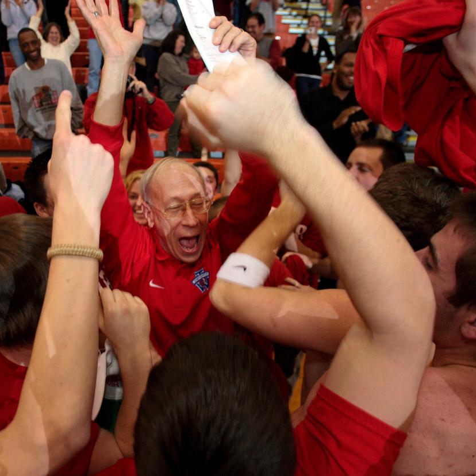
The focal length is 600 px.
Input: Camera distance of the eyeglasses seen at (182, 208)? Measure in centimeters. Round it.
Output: 130 cm
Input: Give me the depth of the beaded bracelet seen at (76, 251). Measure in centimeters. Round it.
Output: 72 cm
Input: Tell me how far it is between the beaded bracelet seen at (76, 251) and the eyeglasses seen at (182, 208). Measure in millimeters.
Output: 599 mm
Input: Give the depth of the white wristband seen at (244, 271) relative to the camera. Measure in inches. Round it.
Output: 39 in
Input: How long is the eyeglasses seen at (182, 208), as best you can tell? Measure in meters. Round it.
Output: 0.13 m
